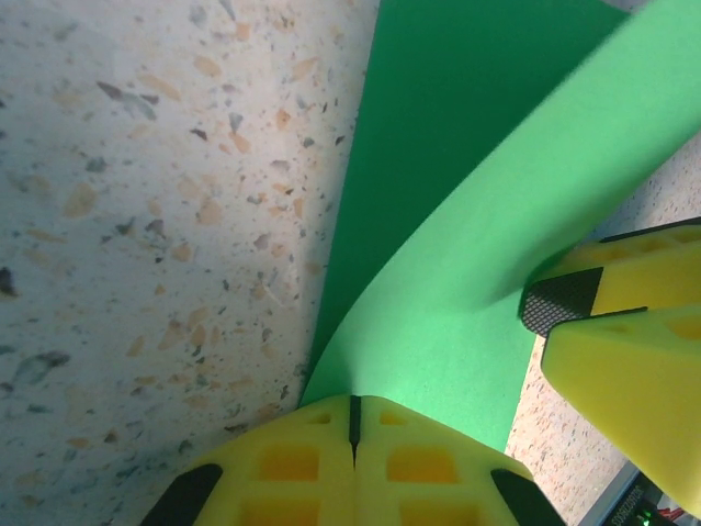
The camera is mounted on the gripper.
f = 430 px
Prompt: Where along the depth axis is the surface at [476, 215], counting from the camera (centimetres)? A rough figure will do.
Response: In camera coordinates, the surface at [476, 215] has a depth of 10 centimeters.

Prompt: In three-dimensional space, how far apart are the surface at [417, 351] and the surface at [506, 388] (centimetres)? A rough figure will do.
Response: Straight-line distance, the surface at [417, 351] to the surface at [506, 388]: 6 centimeters.

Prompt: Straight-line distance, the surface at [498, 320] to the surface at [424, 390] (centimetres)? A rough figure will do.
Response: The direct distance between the surface at [498, 320] and the surface at [424, 390] works out to 3 centimeters.

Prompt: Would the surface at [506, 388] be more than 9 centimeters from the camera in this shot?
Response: Yes

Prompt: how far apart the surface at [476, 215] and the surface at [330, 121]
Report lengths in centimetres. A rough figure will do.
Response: The straight-line distance between the surface at [476, 215] and the surface at [330, 121] is 5 centimeters.

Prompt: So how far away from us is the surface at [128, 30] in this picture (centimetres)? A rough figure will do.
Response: The distance between the lens and the surface at [128, 30] is 5 centimeters.

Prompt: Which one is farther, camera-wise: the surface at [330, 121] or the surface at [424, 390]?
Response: Out of the surface at [330, 121] and the surface at [424, 390], the one further from the camera is the surface at [424, 390].

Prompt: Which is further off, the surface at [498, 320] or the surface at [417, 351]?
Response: Measured from the camera, the farther of the surface at [498, 320] and the surface at [417, 351] is the surface at [498, 320].

